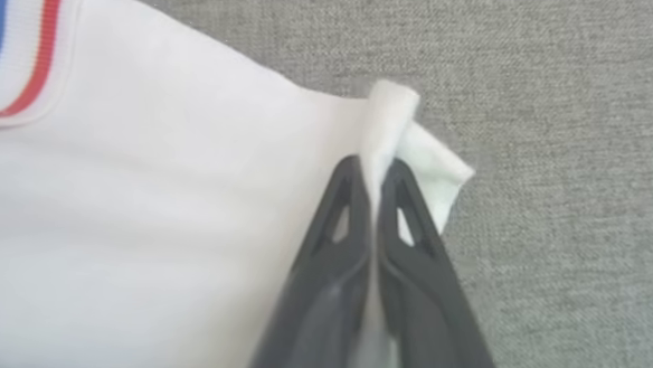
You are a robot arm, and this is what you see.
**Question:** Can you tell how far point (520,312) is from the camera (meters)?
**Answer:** About 0.125m.

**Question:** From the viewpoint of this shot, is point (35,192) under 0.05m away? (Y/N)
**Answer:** N

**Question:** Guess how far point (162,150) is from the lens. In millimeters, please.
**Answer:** Approximately 120mm.

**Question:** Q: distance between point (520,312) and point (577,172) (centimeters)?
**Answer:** My estimate is 3.5cm.

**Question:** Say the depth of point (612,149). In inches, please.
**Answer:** About 5.1in from the camera.

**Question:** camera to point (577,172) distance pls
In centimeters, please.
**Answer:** I'd estimate 12.8cm.

